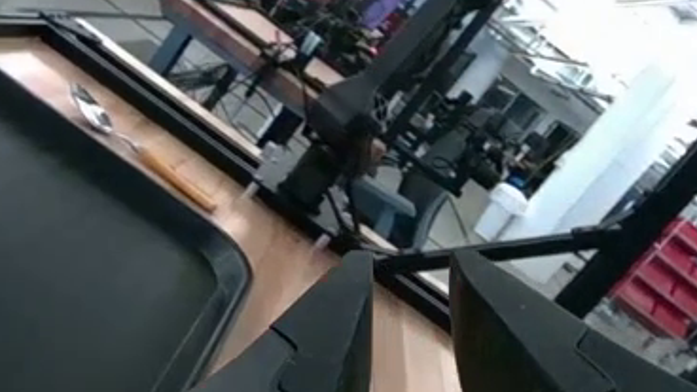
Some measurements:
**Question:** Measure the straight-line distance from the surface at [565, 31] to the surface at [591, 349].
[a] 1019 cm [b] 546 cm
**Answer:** b

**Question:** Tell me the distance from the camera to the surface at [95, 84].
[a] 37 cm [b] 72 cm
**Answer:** b

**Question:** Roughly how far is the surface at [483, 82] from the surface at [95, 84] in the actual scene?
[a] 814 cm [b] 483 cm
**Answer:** b

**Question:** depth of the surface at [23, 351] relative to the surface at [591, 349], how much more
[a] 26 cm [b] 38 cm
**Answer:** a

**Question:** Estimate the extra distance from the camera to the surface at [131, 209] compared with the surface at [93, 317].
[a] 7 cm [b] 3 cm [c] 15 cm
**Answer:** c

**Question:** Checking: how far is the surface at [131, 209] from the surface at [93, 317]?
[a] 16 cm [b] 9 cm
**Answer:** a

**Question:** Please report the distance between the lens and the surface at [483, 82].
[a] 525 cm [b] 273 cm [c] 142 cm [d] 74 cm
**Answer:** a

